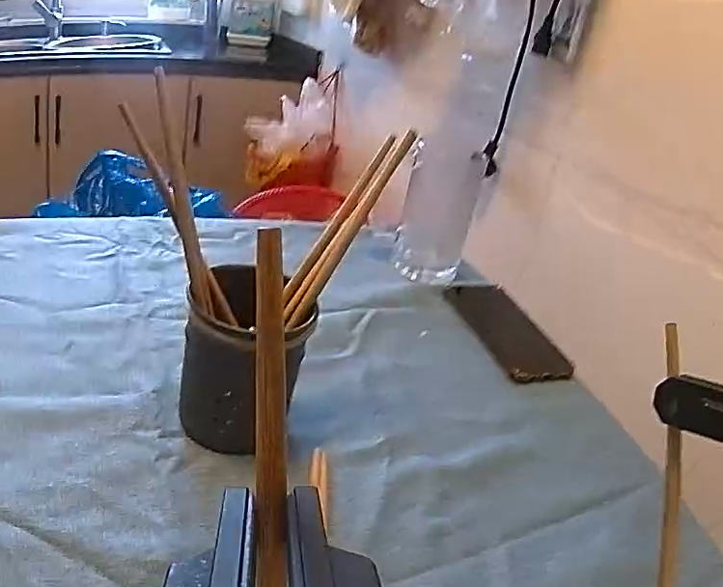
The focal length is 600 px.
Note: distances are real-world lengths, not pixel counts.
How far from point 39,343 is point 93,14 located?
177.3 centimetres

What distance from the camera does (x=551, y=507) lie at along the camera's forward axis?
39.8 cm

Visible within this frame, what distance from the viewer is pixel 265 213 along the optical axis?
1117 millimetres

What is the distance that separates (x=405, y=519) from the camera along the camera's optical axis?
1.180 ft

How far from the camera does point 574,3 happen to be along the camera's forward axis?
0.698m

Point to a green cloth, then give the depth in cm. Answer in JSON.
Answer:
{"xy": [46, 405], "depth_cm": 36.4}

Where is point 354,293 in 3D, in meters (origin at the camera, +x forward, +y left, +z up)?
(0.609, 0.007, 0.001)

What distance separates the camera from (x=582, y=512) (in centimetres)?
39.9

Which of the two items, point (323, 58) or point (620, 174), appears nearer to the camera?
point (620, 174)

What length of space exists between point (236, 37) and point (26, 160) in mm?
813

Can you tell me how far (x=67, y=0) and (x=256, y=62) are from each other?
83.2 centimetres

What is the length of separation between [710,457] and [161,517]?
1.806 ft

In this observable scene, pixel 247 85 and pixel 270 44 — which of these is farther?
pixel 270 44

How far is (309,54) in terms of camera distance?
158.6 centimetres

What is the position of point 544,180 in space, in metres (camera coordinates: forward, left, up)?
(0.795, -0.258, 0.160)

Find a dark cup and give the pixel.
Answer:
[244, 385]

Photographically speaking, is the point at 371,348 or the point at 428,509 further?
the point at 371,348

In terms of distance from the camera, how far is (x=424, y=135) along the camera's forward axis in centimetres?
108.2

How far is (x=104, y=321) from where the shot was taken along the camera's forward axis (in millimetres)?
469
